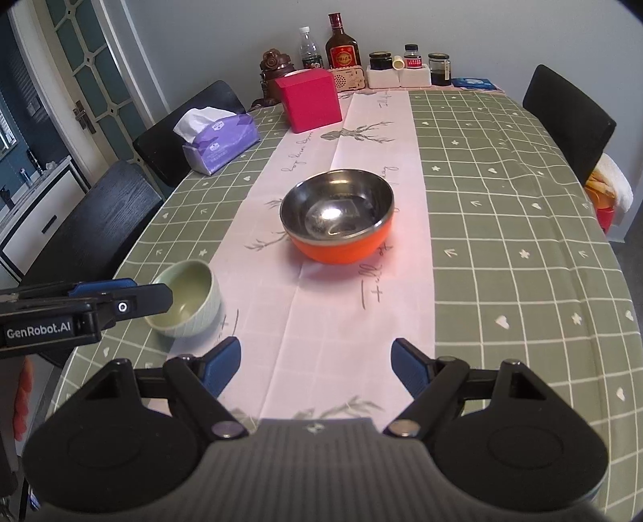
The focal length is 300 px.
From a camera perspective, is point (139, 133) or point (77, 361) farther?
point (139, 133)

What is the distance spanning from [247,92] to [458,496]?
1.16 m

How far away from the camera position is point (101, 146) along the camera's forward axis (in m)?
1.46

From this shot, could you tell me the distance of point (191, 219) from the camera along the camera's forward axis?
501 millimetres

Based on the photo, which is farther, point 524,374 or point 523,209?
point 523,209

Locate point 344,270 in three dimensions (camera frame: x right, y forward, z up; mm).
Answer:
(32, 354, 0)

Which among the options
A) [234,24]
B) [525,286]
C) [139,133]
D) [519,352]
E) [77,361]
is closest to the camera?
[519,352]

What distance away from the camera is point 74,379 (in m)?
0.33

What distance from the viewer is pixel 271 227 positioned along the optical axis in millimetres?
435

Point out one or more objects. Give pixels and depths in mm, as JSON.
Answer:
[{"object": "small pale green bowl", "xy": [186, 298], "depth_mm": 362}]

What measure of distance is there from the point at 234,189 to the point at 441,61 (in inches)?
28.07

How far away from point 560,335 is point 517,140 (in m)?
0.43

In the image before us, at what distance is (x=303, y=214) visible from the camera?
1.174 feet

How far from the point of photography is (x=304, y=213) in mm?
360

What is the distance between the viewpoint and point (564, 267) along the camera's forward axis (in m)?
0.28

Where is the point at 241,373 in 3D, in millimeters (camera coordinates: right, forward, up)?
(-79, 296, -108)

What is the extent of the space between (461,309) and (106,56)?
69.15 inches

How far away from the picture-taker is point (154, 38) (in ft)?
2.56
